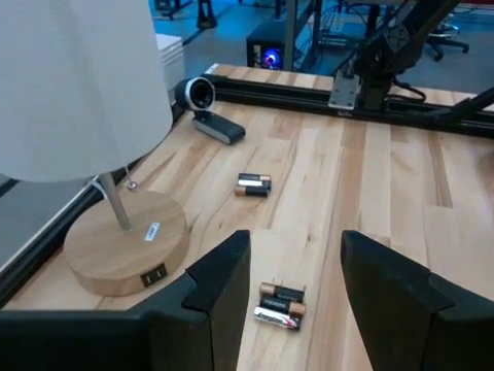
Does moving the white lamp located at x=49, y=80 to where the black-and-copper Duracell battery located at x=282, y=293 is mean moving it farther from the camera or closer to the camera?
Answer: Farther
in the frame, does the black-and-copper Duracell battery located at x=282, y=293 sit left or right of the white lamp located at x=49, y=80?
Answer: Right
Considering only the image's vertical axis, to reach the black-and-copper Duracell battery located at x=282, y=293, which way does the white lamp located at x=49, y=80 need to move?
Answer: Down
